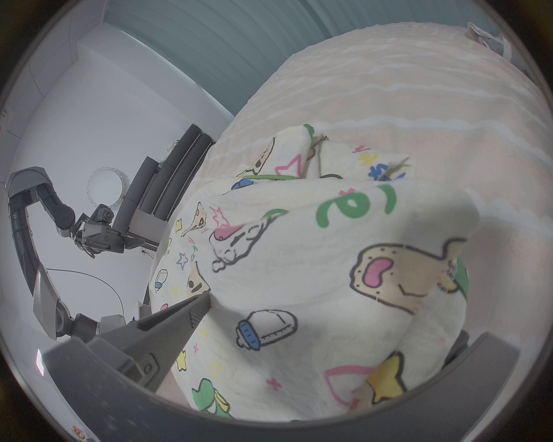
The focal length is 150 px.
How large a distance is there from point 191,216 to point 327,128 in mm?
179

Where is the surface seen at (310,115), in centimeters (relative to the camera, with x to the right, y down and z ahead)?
(4.6, -14.6, 17.7)

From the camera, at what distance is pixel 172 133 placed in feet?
4.71

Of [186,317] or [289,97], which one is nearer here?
[186,317]

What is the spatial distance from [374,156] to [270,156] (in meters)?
0.06

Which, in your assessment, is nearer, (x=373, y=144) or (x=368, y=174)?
(x=368, y=174)

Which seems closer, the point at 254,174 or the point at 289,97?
the point at 254,174

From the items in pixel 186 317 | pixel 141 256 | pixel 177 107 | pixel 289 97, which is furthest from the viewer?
pixel 141 256

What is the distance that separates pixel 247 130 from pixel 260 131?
0.08 meters

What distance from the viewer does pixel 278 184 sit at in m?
0.08

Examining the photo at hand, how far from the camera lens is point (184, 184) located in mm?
1565

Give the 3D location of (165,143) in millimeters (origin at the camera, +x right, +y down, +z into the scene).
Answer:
(-1351, -949, 1425)

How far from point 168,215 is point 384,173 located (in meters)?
1.92

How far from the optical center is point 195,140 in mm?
1581

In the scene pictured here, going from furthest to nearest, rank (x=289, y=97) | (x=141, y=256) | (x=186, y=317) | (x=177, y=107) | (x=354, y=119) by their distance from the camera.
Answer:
(x=141, y=256) → (x=177, y=107) → (x=289, y=97) → (x=354, y=119) → (x=186, y=317)

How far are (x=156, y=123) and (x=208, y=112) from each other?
2.222 feet

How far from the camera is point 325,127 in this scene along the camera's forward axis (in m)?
0.15

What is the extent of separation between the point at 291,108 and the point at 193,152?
5.985 feet

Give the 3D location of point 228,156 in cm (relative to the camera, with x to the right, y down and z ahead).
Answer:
(-10.6, -14.4, 30.5)

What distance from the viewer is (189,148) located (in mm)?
1547

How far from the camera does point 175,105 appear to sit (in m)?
1.30

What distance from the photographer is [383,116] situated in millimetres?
105

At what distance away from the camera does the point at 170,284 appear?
0.485ft
